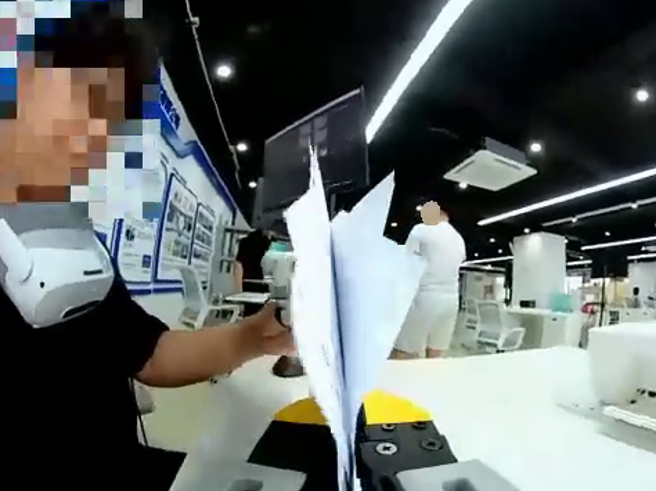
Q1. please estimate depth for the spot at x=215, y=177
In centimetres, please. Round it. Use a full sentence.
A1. In camera coordinates, the spot at x=215, y=177 has a depth of 416 centimetres.

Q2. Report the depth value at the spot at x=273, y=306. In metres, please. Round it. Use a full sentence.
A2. Looking through the camera, the spot at x=273, y=306 is about 0.41 metres away.

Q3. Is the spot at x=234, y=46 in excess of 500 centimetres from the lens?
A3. nope

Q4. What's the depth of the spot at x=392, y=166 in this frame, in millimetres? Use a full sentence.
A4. The spot at x=392, y=166 lies at roughly 4163 millimetres from the camera.

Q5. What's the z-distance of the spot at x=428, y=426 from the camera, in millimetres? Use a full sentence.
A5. Seen from the camera, the spot at x=428, y=426 lies at a depth of 76 millimetres.

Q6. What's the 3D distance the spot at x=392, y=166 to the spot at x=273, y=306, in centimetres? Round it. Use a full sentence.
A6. Between the spot at x=392, y=166 and the spot at x=273, y=306, the distance is 410 centimetres.

